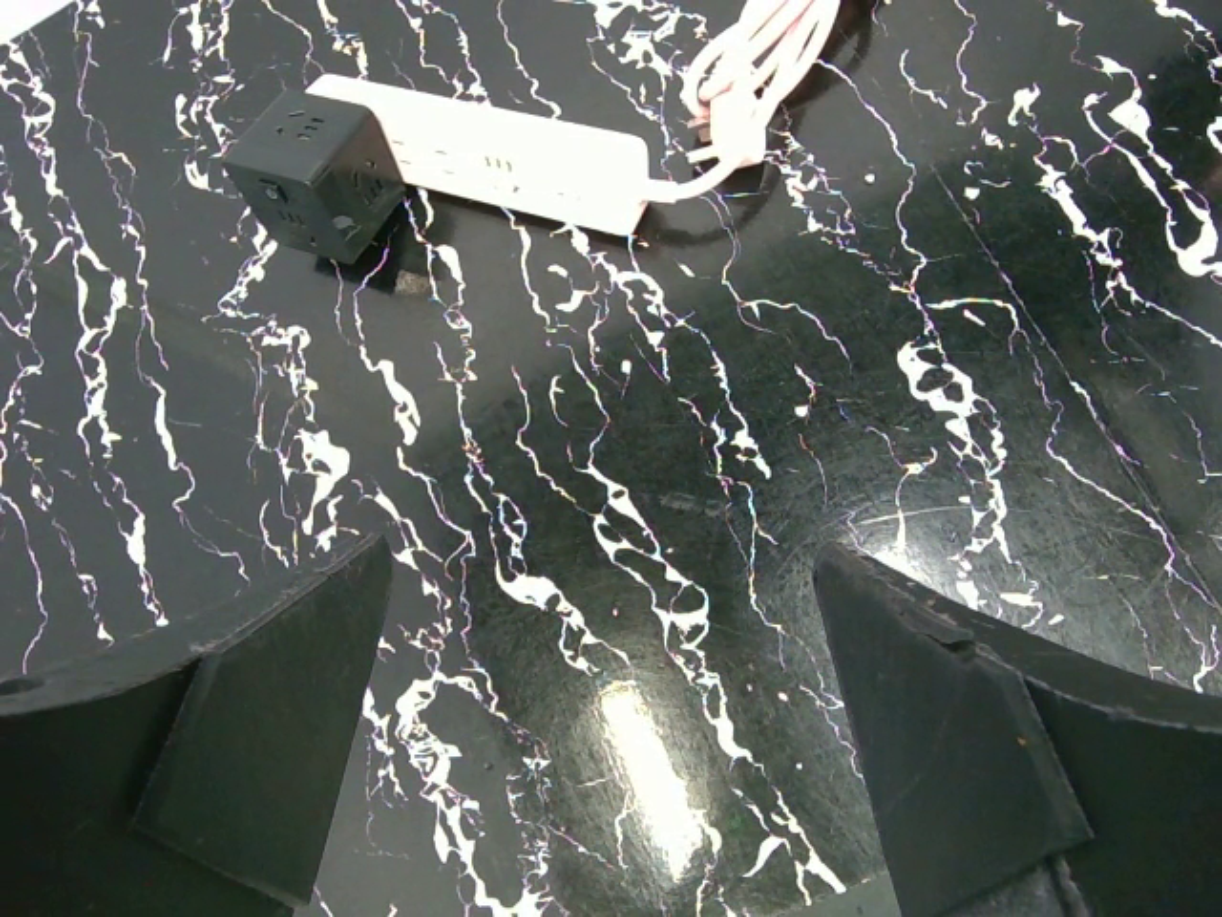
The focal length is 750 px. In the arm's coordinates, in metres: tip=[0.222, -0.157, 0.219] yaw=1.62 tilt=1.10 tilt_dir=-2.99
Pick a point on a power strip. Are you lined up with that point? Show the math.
Power strip: pixel (558, 170)
Going straight down, the gripper lands at: (699, 607)
Offset right in the image ≈ -0.064 m
Offset up in the image ≈ 0.212 m
Image right, in the arm's axes = (cos(yaw), sin(yaw)) = (cos(1.62), sin(1.62)) = (-0.049, 0.999)
Image up, in the arm's axes = (-sin(yaw), cos(yaw)) = (-0.999, -0.049)
Move = offset right * image right + offset up * image up = -0.064 * (-0.049, 0.999) + 0.212 * (-0.999, -0.049) = (-0.209, -0.074) m
Goal = tip + move = (0.222, -0.157) + (-0.209, -0.074) = (0.013, -0.231) m
Length of the move = sqrt((-0.209)^2 + (-0.074)^2) = 0.222 m
Lined up (within 0.02 m)? 0.222 >= 0.02, so no
